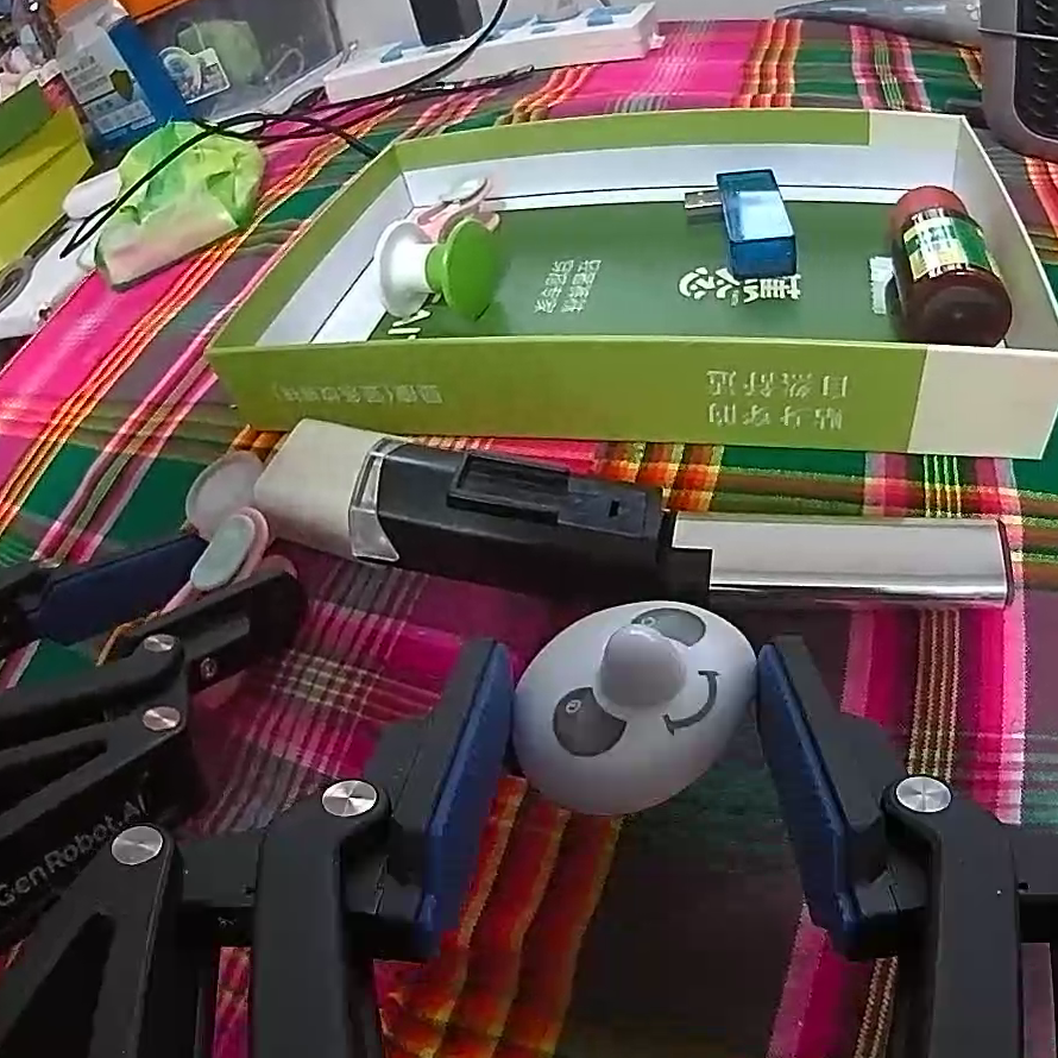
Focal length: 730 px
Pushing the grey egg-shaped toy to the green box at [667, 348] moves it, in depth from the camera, farther
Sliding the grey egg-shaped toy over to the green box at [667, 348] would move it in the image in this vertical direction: up.
